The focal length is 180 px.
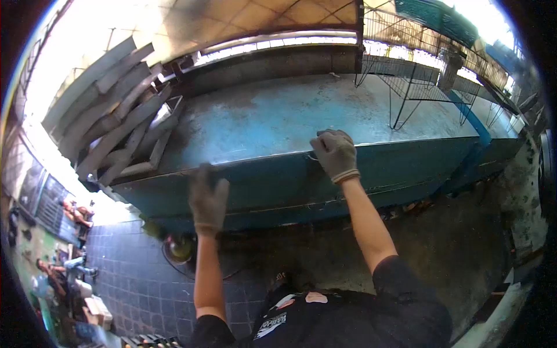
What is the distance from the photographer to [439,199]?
1.130 m

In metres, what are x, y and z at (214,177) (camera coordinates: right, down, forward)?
(-0.161, 0.003, 0.442)

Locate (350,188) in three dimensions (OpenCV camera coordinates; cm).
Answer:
(18.6, 3.1, 44.2)

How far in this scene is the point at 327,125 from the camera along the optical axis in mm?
601

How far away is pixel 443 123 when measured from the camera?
1.831 feet

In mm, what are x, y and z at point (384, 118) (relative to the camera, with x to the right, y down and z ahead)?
(412, -226, 590)

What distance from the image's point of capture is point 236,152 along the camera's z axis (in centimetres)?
56.8

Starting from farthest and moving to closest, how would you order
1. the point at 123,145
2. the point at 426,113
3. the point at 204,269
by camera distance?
the point at 426,113 > the point at 123,145 > the point at 204,269

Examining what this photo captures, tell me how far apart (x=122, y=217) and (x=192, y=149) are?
2.591 meters

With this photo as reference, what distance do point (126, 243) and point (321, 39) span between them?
316.6 cm

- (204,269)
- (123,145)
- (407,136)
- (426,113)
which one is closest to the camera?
(204,269)

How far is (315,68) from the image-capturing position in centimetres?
81.1

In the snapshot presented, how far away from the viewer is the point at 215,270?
0.424 meters

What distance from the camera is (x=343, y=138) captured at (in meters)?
0.489

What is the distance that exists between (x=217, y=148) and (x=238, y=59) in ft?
1.943

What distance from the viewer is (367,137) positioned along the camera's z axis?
0.555m

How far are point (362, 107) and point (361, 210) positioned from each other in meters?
0.452

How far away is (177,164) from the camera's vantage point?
0.577m

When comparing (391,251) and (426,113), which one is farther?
(426,113)

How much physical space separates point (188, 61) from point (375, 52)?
5124 millimetres

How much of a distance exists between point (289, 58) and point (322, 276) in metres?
1.529
